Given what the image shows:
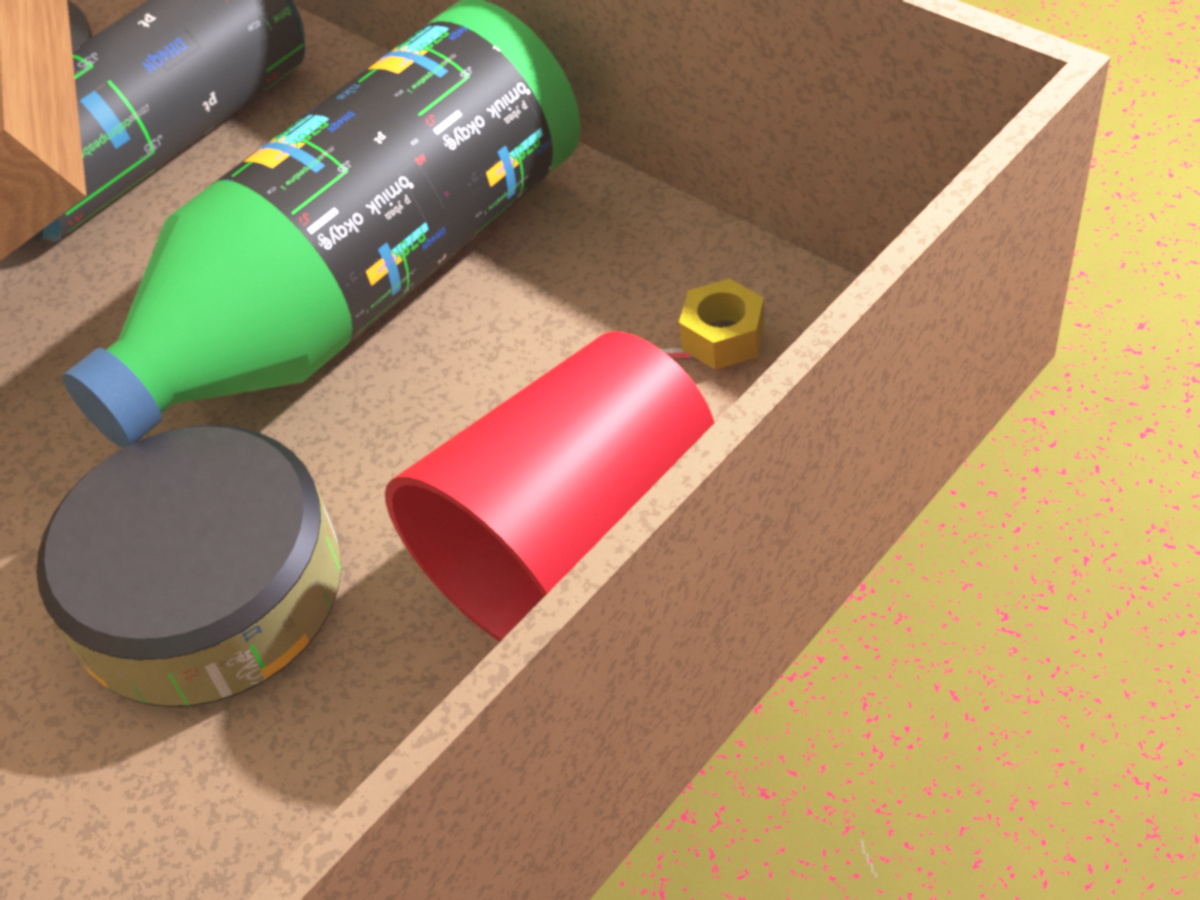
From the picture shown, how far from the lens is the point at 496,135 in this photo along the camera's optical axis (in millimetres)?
525

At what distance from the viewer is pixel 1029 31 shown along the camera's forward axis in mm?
432

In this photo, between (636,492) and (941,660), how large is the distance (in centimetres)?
10.1

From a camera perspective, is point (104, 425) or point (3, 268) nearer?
point (104, 425)

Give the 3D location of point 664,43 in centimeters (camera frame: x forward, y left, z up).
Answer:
(53.0, -2.2, 13.9)

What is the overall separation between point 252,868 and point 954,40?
303 mm

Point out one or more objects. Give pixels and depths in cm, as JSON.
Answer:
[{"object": "cup", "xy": [545, 477], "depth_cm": 41.8}, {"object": "bottle", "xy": [335, 219], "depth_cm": 49.3}]

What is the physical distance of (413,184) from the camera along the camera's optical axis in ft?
1.664

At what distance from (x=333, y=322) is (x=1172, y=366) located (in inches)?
10.72

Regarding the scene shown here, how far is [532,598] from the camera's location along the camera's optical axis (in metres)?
0.464

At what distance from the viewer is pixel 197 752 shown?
448 mm

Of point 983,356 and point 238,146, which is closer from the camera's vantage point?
point 983,356

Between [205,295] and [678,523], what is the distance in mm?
204

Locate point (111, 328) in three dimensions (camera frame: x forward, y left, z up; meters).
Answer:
(0.563, 0.177, 0.044)

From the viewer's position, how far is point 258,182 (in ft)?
1.617

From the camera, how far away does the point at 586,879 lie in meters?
0.403

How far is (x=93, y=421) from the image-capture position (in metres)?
0.495
